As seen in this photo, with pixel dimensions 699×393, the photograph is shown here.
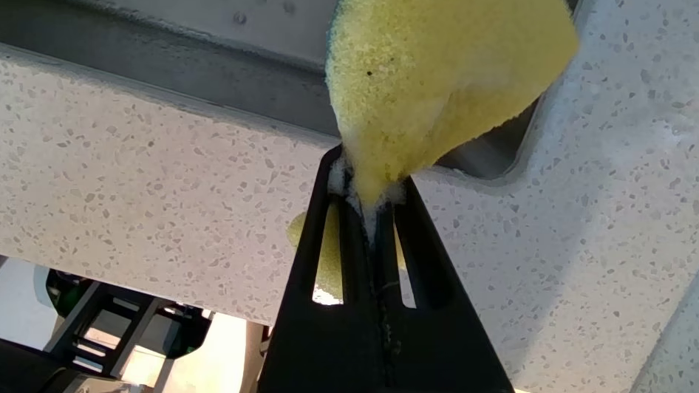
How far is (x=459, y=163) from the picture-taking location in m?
0.246

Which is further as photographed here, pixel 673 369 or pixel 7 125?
pixel 673 369

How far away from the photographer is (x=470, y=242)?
0.239 m

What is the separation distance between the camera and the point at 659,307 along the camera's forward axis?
253 mm

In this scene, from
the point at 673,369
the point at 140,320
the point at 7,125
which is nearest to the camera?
the point at 7,125

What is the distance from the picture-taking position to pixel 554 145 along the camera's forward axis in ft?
0.739

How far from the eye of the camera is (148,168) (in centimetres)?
22.3

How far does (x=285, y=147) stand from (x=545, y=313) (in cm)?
15.8

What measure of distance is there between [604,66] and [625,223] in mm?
77

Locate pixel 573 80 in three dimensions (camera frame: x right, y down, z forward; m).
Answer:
(0.099, -0.052, 0.216)

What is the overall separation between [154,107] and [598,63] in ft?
0.662

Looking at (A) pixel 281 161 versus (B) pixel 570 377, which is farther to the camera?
(B) pixel 570 377

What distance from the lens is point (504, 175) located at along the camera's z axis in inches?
9.23

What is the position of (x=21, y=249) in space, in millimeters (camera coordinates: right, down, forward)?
(-171, 28, 233)

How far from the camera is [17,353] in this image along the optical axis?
16.49 inches

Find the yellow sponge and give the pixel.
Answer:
[431,55]

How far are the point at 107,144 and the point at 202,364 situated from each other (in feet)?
3.312

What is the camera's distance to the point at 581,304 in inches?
9.89
